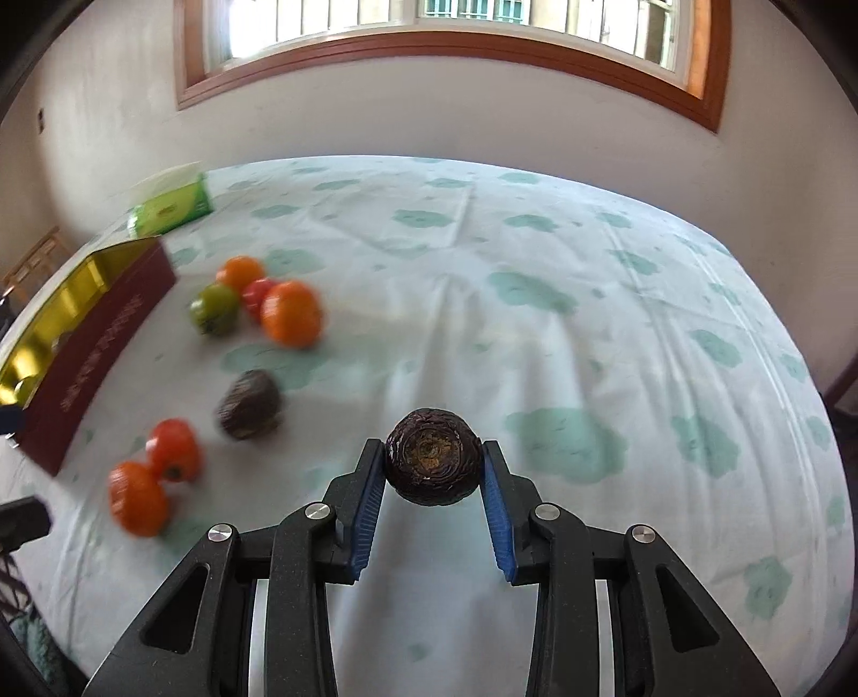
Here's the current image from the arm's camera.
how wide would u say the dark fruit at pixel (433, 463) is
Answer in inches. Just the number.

1.3

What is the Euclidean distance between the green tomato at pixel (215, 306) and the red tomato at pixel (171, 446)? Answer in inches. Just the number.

3.9

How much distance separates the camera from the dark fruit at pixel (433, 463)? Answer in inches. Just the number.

4.2

